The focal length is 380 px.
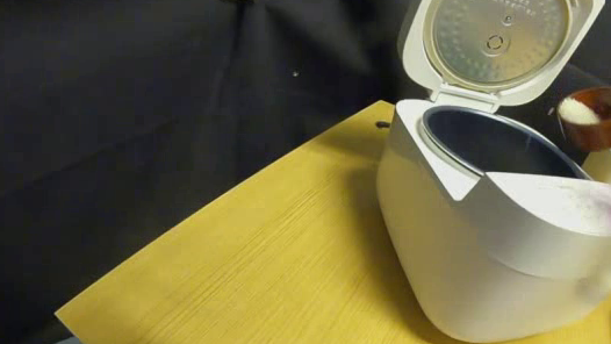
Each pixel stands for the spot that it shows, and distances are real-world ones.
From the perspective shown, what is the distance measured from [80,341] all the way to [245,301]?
0.515ft

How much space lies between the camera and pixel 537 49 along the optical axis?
393 millimetres

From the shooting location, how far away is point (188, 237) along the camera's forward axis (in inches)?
14.49

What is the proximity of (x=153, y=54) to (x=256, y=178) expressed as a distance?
17.28 inches

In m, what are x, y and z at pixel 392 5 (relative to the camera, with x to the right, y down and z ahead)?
(0.170, -0.423, 0.730)

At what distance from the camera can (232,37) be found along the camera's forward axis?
33.29 inches

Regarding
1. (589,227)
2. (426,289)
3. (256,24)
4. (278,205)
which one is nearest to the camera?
(589,227)

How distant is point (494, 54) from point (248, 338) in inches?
17.79

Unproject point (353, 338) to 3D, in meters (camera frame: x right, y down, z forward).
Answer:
(0.036, 0.162, 0.287)

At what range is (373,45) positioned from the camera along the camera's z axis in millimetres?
797

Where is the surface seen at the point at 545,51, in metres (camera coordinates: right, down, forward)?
(0.304, -0.193, 0.393)

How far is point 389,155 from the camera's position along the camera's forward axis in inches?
16.10

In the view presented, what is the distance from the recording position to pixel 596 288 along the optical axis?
0.759 ft

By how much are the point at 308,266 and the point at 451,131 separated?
0.797ft

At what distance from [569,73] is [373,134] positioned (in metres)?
0.456

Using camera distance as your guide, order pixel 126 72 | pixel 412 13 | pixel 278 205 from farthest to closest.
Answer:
1. pixel 126 72
2. pixel 278 205
3. pixel 412 13

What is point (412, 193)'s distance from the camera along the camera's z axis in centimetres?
33.4

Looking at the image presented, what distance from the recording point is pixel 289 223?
1.362ft

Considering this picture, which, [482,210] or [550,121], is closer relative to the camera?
[482,210]

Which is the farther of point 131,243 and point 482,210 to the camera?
point 131,243

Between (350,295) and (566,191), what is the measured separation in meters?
0.221

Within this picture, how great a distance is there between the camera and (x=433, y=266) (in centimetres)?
28.2
